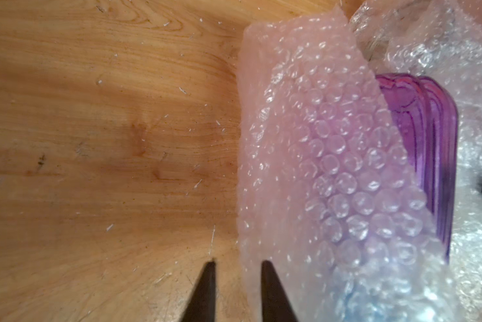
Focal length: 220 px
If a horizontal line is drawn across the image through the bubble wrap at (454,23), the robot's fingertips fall below it.
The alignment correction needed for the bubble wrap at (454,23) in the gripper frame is 18.5 cm right and 9.3 cm up.
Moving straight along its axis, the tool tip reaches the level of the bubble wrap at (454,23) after 15.1 cm.
